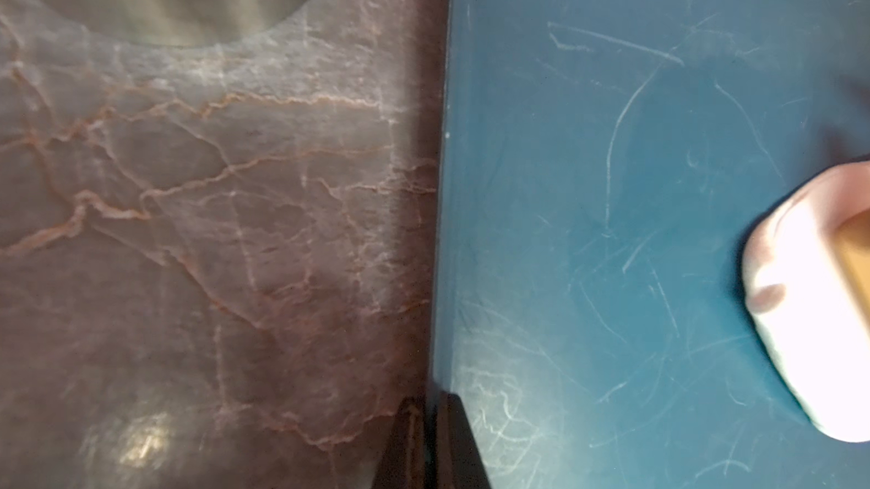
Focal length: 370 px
(1) Which way, and how far, should the hand shift sideways to be centered on the blue tray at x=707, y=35? Answer in m. Number only. Use signs: + is right.
Solution: 0.091
(2) Along the line the hand is pointing, how far ahead of the fingertips does the blue tray lie? Answer in m. Number only.
Solution: 0.069
